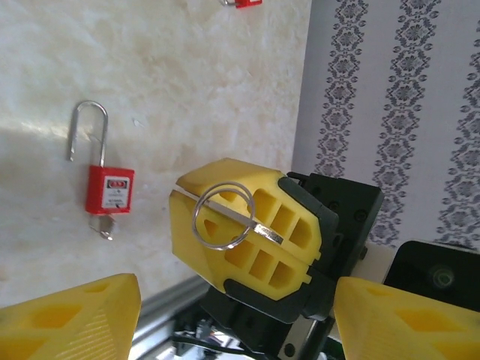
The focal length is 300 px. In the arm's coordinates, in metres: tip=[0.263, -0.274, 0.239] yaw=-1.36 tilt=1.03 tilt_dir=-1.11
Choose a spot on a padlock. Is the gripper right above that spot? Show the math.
Padlock: pixel (109, 189)
Going straight down, the gripper lands: left of the picture
Gap right in the picture ≈ 0.094 m
Gap up in the picture ≈ -0.017 m
Picture right, in the arm's axes = (cos(yaw), sin(yaw)) = (cos(-1.36), sin(-1.36)) = (0.209, -0.978)
Picture up, in the arm's axes = (-sin(yaw), cos(yaw)) = (0.978, 0.209)
Move = gap right · picture right + gap up · picture up = 0.094 · (0.209, -0.978) + (-0.017) · (0.978, 0.209) = (0.003, -0.095) m
Target = tip + move = (0.263, -0.274) + (0.003, -0.095) = (0.266, -0.369) m
Distance to move = √(0.003² + (-0.095)²) = 0.095 m
Lined up (within 0.02 m)? 0.095 ≥ 0.02, so no
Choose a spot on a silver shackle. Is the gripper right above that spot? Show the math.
Silver shackle: pixel (103, 139)
Going straight down, the gripper lands: left of the picture
Gap right in the picture ≈ 0.105 m
Gap up in the picture ≈ 0.028 m
Picture right, in the arm's axes = (cos(yaw), sin(yaw)) = (cos(-1.36), sin(-1.36)) = (0.209, -0.978)
Picture up, in the arm's axes = (-sin(yaw), cos(yaw)) = (0.978, 0.209)
Move = gap right · picture right + gap up · picture up = 0.105 · (0.209, -0.978) + 0.028 · (0.978, 0.209) = (0.049, -0.097) m
Target = tip + move = (0.263, -0.274) + (0.049, -0.097) = (0.312, -0.371) m
Distance to move = √(0.049² + (-0.097)²) = 0.109 m
Lined up (within 0.02 m)? 0.109 ≥ 0.02, so no
